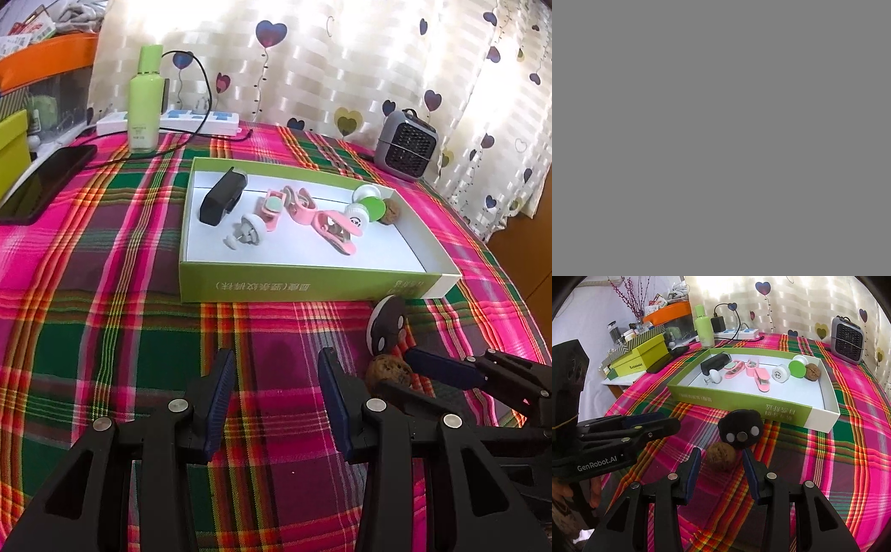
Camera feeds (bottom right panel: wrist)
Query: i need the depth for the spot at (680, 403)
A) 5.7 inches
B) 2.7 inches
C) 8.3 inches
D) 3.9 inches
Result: C) 8.3 inches
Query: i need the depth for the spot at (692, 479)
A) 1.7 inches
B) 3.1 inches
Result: B) 3.1 inches
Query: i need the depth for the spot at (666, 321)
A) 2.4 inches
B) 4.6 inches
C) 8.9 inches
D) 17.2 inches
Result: D) 17.2 inches
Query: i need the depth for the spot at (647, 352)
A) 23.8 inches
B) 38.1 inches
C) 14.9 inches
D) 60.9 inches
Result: C) 14.9 inches
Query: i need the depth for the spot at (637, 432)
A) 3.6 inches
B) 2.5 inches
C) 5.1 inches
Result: A) 3.6 inches
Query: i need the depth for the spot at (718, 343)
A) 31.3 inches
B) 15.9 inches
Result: B) 15.9 inches
